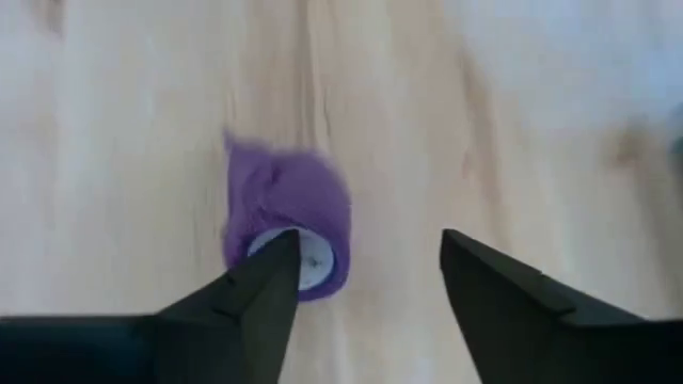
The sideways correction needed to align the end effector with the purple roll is 3cm left.
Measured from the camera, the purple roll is 11cm away.
